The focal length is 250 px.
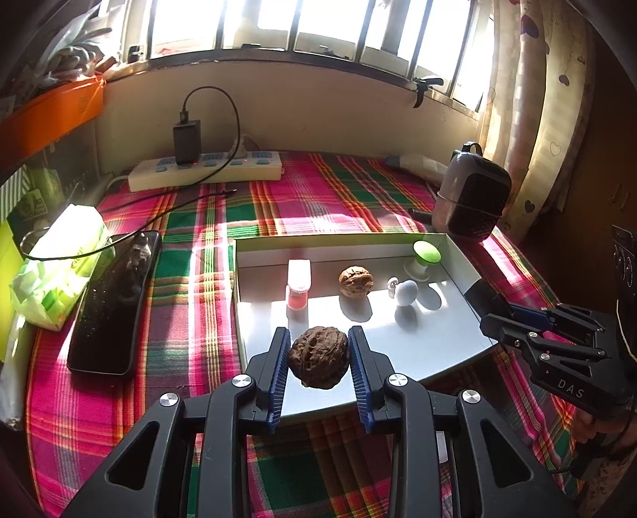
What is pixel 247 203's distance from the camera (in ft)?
0.977

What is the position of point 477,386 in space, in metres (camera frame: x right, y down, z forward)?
(0.146, 0.105, 0.171)

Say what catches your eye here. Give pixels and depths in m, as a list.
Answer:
- shallow white box [458, 254]: 0.251 m
- pink-and-white little bottle [299, 284]: 0.188 m
- dark walnut [319, 362]: 0.097 m
- power strip [207, 171]: 0.319 m
- plaid-covered table [191, 278]: 0.204 m
- black phone [116, 302]: 0.157 m

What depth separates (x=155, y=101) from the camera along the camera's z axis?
29.6cm

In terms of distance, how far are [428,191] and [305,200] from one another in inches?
11.47

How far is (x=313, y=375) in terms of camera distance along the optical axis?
9.7 cm

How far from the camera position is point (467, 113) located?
0.485 m

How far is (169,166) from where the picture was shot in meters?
0.310

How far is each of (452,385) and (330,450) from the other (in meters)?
0.116

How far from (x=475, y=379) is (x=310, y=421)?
0.506ft

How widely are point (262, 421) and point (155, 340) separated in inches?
5.73

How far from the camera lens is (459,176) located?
0.868ft

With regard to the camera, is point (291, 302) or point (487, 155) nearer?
point (291, 302)

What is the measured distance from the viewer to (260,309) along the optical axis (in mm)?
194

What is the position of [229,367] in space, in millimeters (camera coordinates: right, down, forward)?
(-63, 68, 156)

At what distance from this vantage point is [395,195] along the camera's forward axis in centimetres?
40.2

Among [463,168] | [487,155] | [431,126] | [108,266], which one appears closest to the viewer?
[108,266]

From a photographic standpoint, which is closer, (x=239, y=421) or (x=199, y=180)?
(x=239, y=421)
